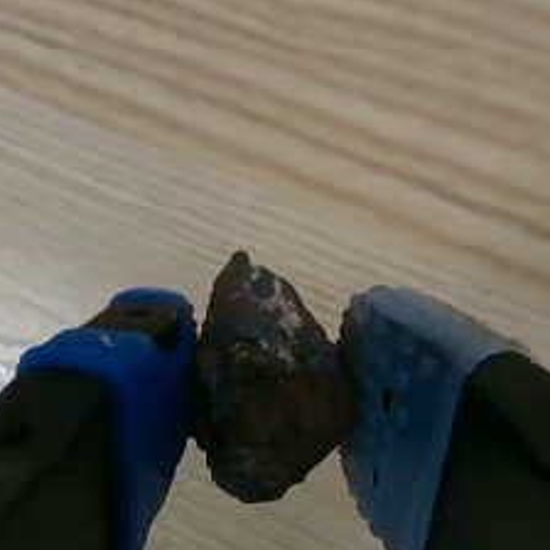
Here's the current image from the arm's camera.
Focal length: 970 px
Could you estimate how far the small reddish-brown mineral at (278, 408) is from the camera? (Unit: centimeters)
12.8
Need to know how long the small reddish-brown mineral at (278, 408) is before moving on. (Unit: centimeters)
3.1
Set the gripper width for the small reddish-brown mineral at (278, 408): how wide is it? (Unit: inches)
0.8
